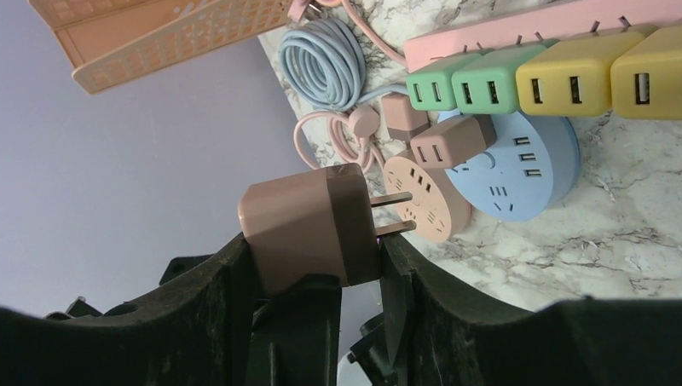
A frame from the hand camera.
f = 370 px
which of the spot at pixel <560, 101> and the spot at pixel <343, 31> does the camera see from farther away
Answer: The spot at pixel <343, 31>
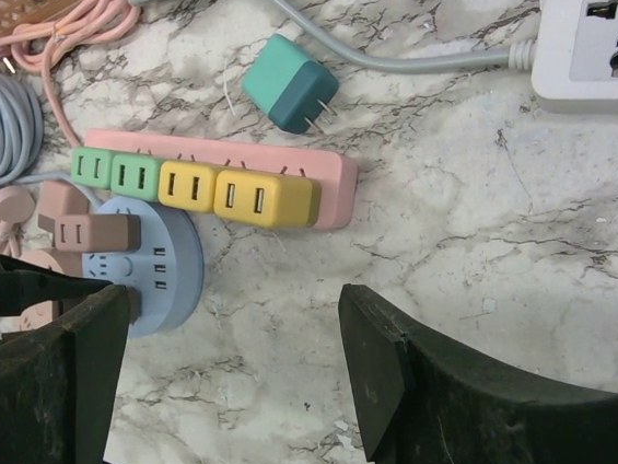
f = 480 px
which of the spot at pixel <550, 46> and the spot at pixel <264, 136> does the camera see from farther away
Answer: The spot at pixel <264, 136>
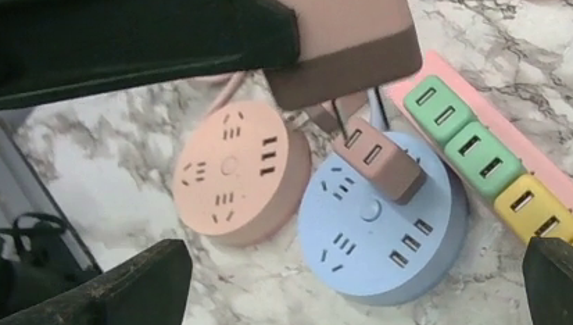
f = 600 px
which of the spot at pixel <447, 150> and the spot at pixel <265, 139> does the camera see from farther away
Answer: The spot at pixel <265, 139>
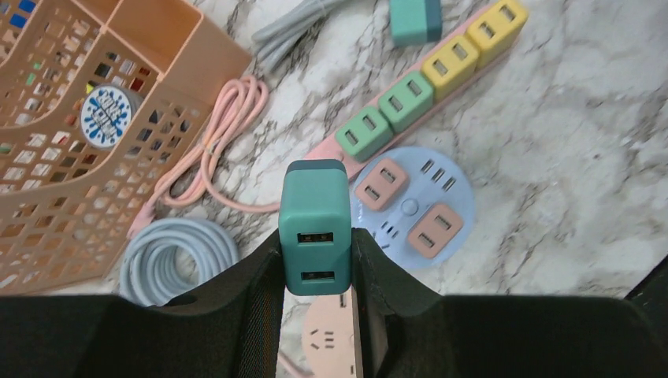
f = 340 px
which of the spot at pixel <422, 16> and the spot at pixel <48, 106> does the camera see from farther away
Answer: The spot at pixel <48, 106>
